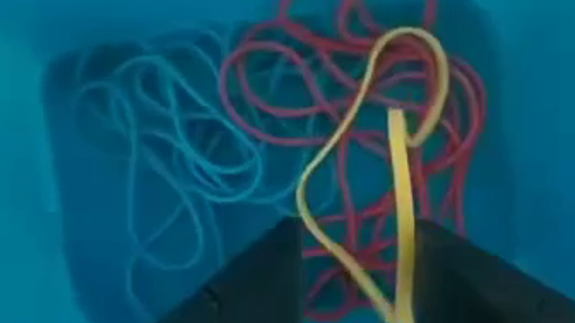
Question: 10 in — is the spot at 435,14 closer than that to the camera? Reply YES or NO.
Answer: YES.

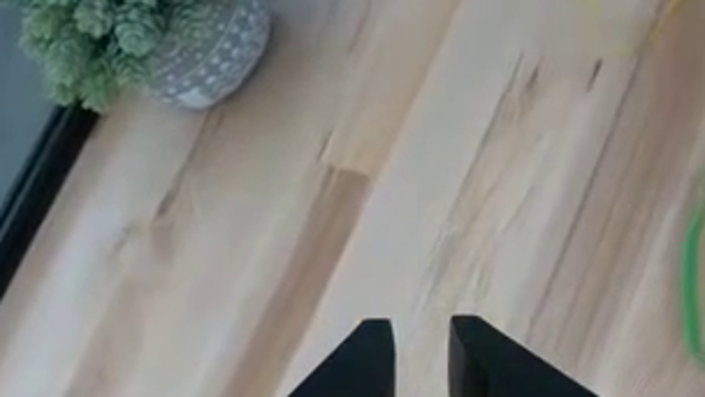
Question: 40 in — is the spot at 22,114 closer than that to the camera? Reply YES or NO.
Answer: NO.

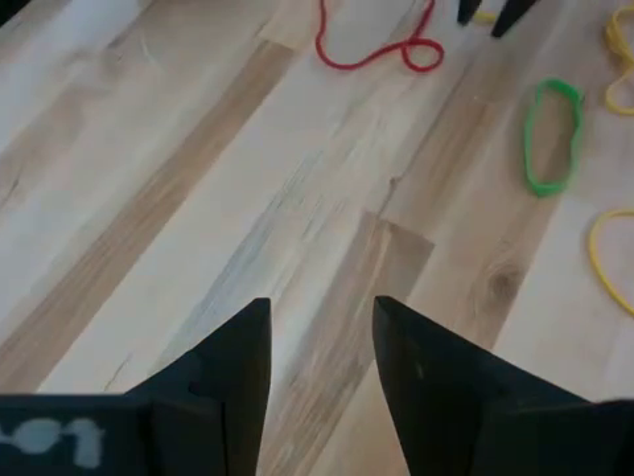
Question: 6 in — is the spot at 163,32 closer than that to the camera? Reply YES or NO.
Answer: NO.

